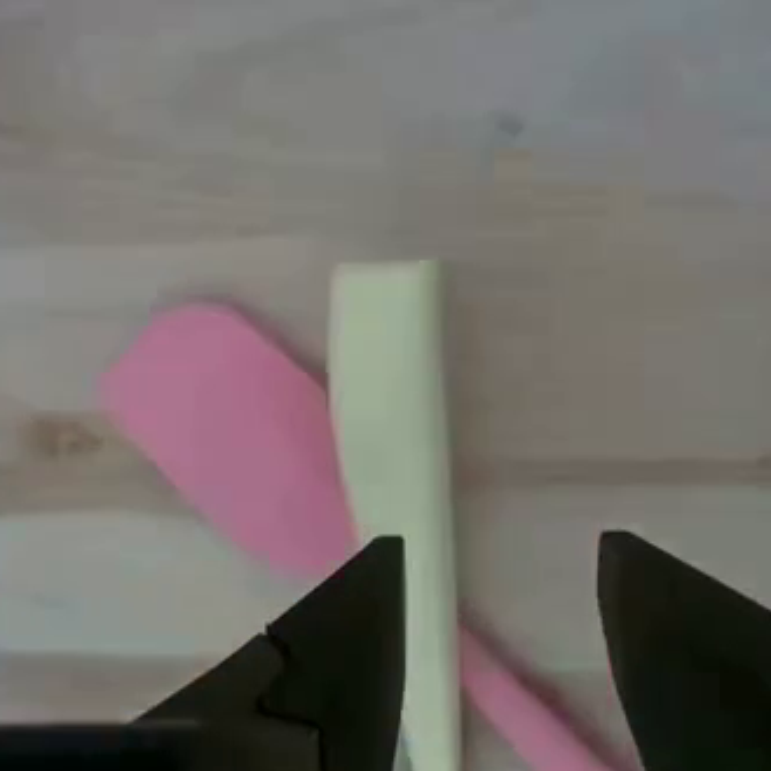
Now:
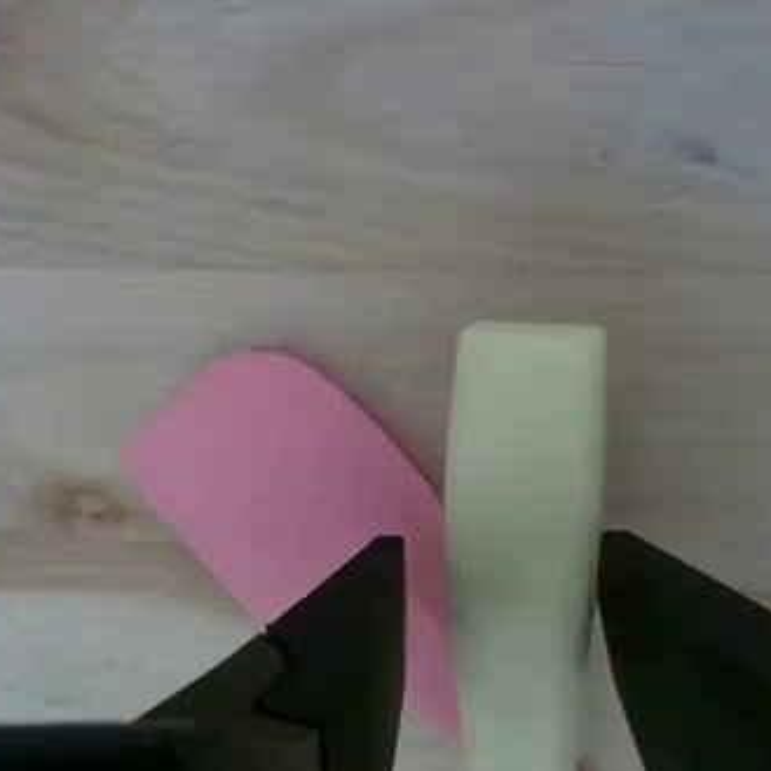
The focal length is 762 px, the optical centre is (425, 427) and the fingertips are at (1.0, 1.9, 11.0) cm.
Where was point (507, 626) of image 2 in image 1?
[391, 497]
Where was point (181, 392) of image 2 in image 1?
[136, 340]
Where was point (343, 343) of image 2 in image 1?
[256, 293]
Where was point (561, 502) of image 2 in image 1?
[420, 397]
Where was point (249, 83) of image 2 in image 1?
[165, 88]
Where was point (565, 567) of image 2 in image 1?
[428, 447]
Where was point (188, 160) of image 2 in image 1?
[124, 153]
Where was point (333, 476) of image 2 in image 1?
[258, 401]
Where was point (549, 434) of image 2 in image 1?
[400, 350]
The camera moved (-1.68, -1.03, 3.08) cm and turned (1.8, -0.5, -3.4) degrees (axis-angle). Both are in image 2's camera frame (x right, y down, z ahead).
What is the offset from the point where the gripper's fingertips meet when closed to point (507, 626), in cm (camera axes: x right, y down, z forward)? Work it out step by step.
Same point in image 1: (391, 497)
Lens distortion: small
Without the rotation = (391, 497) rotated by (-1.8, 0.5, 3.4) degrees = (393, 519)
Parallax in x = 393 - 507 = -114 px
Pixels from centre = 393 - 425 = -32 px
Depth = (focal length * move right - pixels from centre * move ahead) / parallax = (762 * (-1.68) - (-32) * 3.08) / (-114) = (-1280.16 - (-98.56)) / (-114) = -1181.6 / (-114) = 10.4 cm
Right of the camera = (x - centre x) * depth / focal length = (507 - 425) * 10.4 / 762 = 1.1 cm
Down from the camera = (y - centre y) * depth / focal length = (626 - 427) * 10.4 / 762 = 2.7 cm
Offset = (right, down, depth) - fingertips = (1.1, 2.7, 10.4) - (1.0, 1.9, 11.0) = (0.1, 0.8, -0.6) cm
Between the fingers? yes
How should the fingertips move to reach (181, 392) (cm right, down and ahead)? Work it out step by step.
Same point in image 1: (136, 340)
Lens distortion: small
Without the rotation = (136, 340) rotated by (-1.8, 0.5, 3.4) degrees = (149, 348)
Parallax in y = 348 - 392 = -44 px
Pixels from centre = 348 - 427 = -79 px
Depth = (focal length * move down - pixels from centre * move ahead) / parallax = (762 * (-1.03) - (-79) * 3.08) / (-44) = (-784.86 - (-243.32)) / (-44) = -541.54 / (-44) = 12.3 cm
Right of the camera = (x - centre x) * depth / focal length = (181 - 425) * 12.3 / 762 = -3.9 cm
Down from the camera = (y - centre y) * depth / focal length = (392 - 427) * 12.3 / 762 = -0.6 cm
Offset = (right, down, depth) - fingertips = (-3.9, -0.6, 12.3) - (1.0, 1.9, 11.0) = (-4.9, -2.5, 1.3) cm
Between the fingers? no
